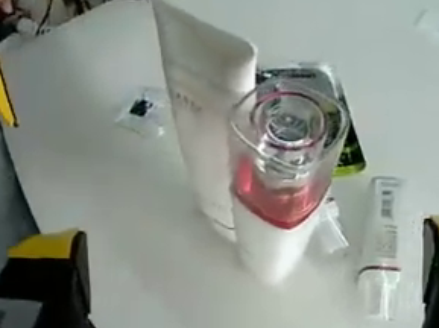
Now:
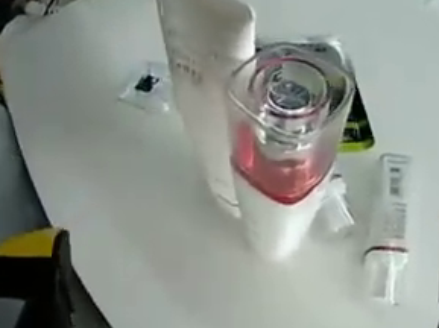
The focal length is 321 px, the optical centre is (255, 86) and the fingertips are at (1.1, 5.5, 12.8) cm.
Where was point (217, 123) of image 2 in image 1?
[217, 152]
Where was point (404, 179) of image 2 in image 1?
[396, 202]
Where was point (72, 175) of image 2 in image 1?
[67, 196]
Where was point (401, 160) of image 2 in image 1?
[393, 182]
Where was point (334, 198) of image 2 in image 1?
[328, 220]
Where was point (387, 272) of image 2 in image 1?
[381, 290]
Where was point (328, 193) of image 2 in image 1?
[322, 216]
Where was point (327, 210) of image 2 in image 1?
[321, 232]
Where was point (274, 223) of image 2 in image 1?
[270, 246]
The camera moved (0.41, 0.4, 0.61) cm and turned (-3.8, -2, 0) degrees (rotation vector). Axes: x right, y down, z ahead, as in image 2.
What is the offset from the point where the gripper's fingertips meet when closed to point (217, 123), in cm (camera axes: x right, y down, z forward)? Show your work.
Same point in image 1: (217, 152)
Lens distortion: too large to triangulate
Estimated depth ≈ 14.7 cm
Right of the camera = (x - centre x) × depth / focal length = (217 - 255) × 14.7 / 321 = -1.7 cm
Down from the camera = (y - centre y) × depth / focal length = (123 - 86) × 14.7 / 321 = 1.7 cm
Offset = (right, down, depth) - fingertips = (-1.7, 1.7, 14.7) - (1.1, 5.5, 12.8) = (-2.8, -3.8, 1.9) cm
If I closed now, would that point be between the fingertips? no
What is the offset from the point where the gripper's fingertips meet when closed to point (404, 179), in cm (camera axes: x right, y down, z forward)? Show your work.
Same point in image 1: (396, 202)
Lens distortion: too large to triangulate
Estimated depth ≈ 21.6 cm
Right of the camera ≈ 11.3 cm
Down from the camera ≈ 7.1 cm
Offset = (right, down, depth) - fingertips = (11.3, 7.1, 21.6) - (1.1, 5.5, 12.8) = (10.2, 1.6, 8.8) cm
If I closed now, would that point be between the fingertips? no
